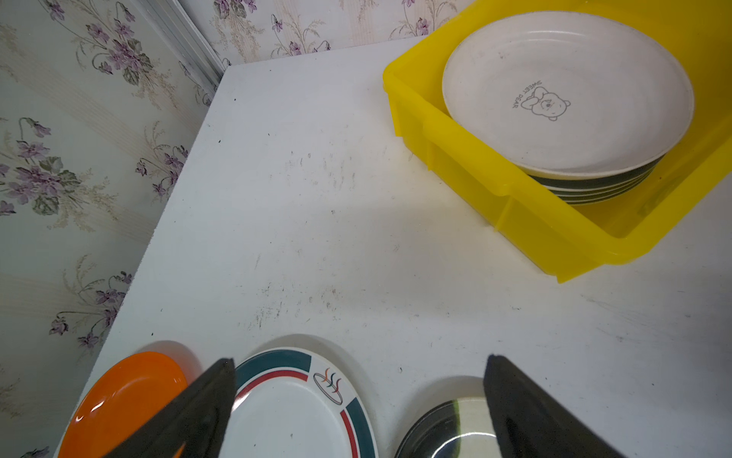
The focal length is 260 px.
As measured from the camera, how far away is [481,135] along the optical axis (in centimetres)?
24.6

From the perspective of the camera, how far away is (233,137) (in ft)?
1.395

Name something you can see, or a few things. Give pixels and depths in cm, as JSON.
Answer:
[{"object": "green-rimmed plate", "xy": [292, 416], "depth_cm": 23.9}]

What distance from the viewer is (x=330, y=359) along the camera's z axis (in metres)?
0.256

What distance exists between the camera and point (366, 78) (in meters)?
0.409

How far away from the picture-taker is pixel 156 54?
1.456 feet

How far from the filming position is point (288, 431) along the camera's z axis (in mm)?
235

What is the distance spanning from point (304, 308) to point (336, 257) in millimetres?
63

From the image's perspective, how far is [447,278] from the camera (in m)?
0.260

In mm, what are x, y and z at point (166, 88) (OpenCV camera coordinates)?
(-350, -230, 461)

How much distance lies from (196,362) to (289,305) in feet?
0.388

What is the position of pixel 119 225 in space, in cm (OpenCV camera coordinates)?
(-37.0, -0.1, 39.4)

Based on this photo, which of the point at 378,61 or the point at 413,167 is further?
the point at 378,61

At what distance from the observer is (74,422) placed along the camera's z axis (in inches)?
10.66

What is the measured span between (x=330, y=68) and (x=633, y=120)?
39.8cm

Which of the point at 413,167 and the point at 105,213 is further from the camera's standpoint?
the point at 105,213

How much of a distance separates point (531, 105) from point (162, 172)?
0.560m

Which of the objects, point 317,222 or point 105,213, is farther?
point 105,213
